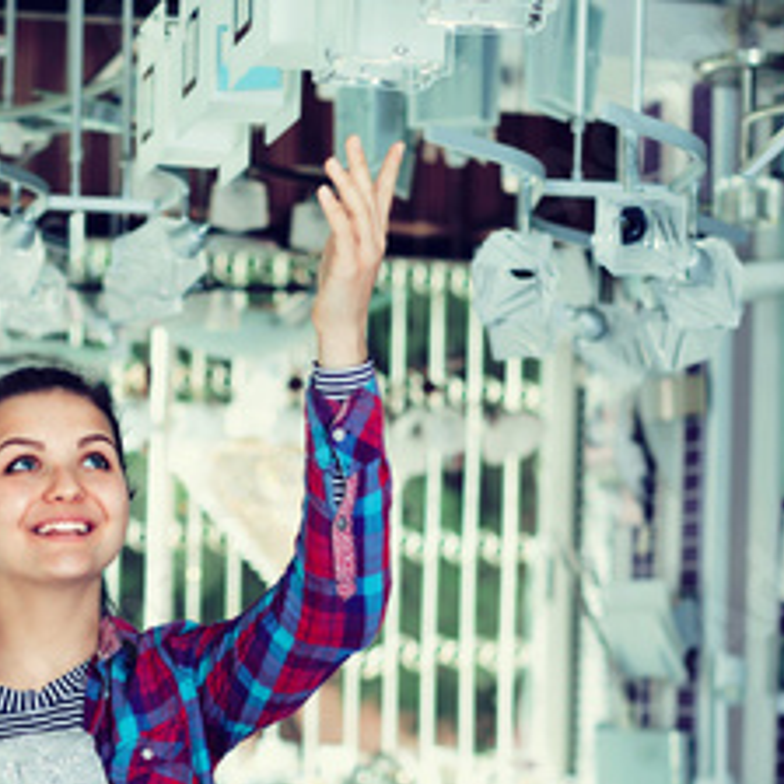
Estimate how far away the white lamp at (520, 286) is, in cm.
280.3
